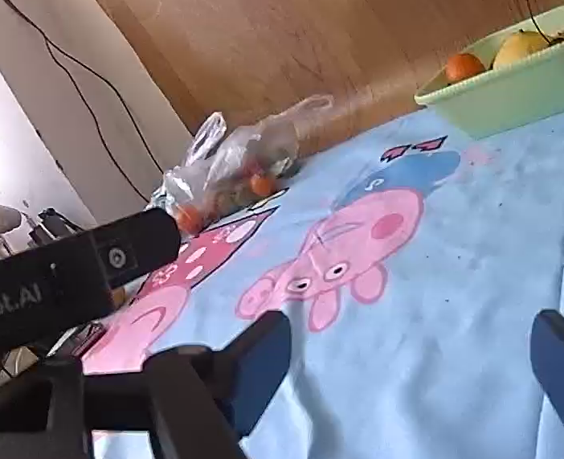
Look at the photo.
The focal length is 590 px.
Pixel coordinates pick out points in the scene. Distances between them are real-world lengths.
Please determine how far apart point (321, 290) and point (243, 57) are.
The 3D distance between point (321, 290) and point (243, 57) comes to 514 mm.
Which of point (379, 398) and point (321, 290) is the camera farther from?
Comparing point (321, 290) and point (379, 398), the more distant object is point (321, 290).
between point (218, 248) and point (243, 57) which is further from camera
Between point (243, 57) and point (218, 248), the one that lies farther from the camera is point (243, 57).
